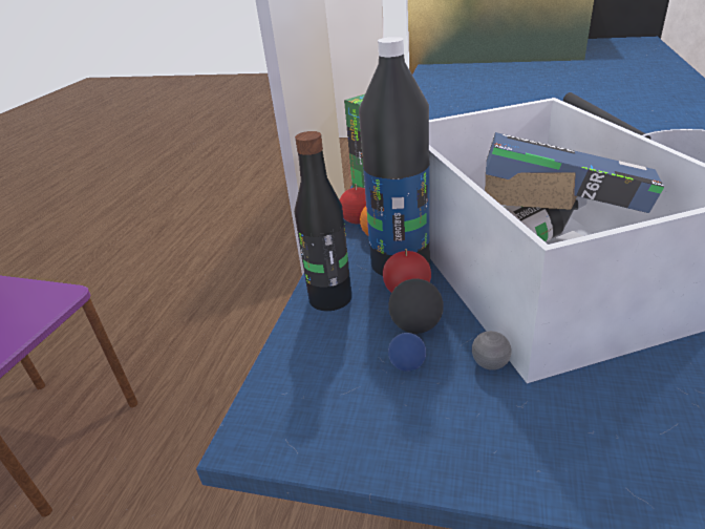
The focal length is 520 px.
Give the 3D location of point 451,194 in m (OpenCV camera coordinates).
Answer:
(0.124, -0.087, 0.647)

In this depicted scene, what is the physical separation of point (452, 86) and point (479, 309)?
1.062 metres

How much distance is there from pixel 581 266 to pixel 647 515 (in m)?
0.218

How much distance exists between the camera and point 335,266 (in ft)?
2.166

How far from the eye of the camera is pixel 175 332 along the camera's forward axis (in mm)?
2003

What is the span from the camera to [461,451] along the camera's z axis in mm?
498

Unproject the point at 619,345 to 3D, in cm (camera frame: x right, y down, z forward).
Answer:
(29.5, 9.0, 57.2)

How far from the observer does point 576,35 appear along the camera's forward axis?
161.2cm

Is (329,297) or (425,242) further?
(425,242)

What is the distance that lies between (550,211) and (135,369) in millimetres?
1610

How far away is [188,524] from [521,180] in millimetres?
1230

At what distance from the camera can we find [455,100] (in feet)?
4.631

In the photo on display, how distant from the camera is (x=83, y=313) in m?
2.159

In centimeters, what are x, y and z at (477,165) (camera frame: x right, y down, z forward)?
(20.3, -16.0, 84.1)

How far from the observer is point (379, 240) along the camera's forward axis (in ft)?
2.363

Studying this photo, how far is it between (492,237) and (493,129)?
0.318 meters

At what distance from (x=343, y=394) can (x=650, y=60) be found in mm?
1567

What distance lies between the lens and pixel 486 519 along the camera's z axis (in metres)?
0.445

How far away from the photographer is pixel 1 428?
167.6cm
